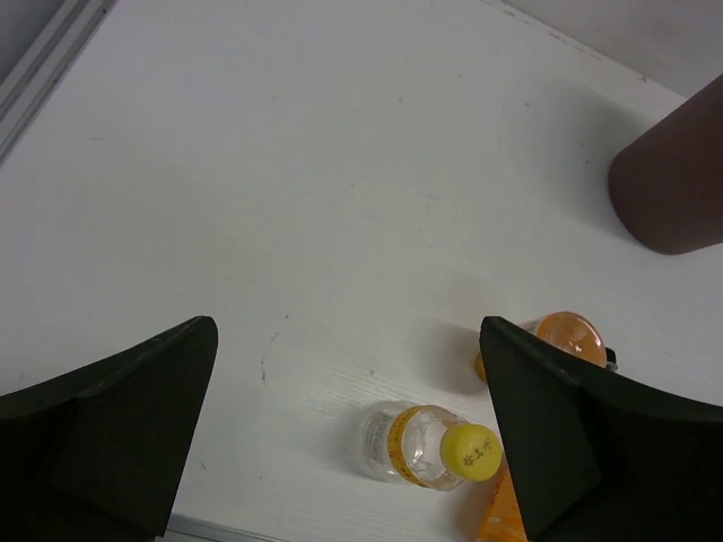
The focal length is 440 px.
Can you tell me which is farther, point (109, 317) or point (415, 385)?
point (415, 385)

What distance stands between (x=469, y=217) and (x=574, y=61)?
313 millimetres

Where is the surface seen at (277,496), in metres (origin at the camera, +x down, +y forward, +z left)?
(0.172, 0.343, 0.068)

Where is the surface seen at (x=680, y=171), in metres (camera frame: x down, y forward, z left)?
(-0.113, 0.466, -0.338)

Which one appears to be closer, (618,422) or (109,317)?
(618,422)

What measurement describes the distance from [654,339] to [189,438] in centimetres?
52.4

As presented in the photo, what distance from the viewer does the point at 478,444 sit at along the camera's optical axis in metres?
0.25

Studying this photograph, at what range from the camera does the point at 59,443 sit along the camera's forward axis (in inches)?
2.93

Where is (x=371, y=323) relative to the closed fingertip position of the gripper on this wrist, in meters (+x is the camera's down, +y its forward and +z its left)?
(0.026, 0.256, -0.012)

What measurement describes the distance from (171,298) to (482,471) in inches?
10.68

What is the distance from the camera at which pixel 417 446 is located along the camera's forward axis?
0.29 meters

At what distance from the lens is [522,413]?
0.368ft

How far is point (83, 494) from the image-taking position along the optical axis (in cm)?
8.0

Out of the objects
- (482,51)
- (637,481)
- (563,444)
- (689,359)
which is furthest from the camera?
(482,51)

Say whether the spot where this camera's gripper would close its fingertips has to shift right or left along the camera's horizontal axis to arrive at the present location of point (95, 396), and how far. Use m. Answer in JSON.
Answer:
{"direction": "left", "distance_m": 0.046}

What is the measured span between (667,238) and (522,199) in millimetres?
187

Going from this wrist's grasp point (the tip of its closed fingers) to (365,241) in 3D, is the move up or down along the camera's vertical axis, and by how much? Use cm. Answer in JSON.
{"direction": "up", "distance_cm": 5.1}

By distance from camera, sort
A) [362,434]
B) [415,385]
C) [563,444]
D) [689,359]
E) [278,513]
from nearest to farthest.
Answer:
[563,444] < [278,513] < [362,434] < [415,385] < [689,359]

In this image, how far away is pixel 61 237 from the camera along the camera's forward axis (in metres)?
0.35

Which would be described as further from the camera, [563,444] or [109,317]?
[109,317]

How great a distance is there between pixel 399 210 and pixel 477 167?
0.12 meters

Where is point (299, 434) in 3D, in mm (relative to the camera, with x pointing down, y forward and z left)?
(129, 361, 53)

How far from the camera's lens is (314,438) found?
0.36 metres

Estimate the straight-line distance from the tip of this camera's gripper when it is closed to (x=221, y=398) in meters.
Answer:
0.24

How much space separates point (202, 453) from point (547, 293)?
1.199 feet

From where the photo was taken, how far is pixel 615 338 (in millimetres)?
477

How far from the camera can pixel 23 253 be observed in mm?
344
